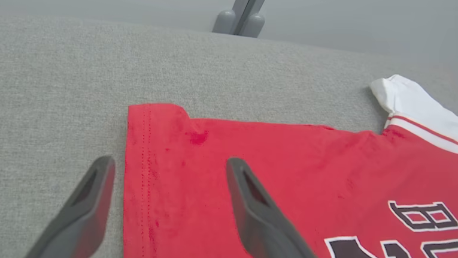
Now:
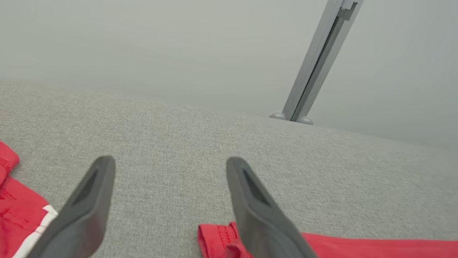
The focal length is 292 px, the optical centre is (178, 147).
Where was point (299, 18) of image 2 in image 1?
out of view
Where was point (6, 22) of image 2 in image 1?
out of view
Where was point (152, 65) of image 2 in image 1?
out of view
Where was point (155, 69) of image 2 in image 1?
out of view
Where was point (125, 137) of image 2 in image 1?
[28, 98]
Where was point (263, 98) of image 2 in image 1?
out of view
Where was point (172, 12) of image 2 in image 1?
out of view
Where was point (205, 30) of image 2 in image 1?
out of view
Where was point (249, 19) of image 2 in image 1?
out of view
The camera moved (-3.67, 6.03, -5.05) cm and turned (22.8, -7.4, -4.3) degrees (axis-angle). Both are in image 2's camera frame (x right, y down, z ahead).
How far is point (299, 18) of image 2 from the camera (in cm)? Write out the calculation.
Match in image 1: out of view, so can't triangulate
Depth ≈ 57.5 cm
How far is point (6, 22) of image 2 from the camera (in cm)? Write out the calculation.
Match in image 1: out of view, so can't triangulate
Depth ≈ 61.6 cm
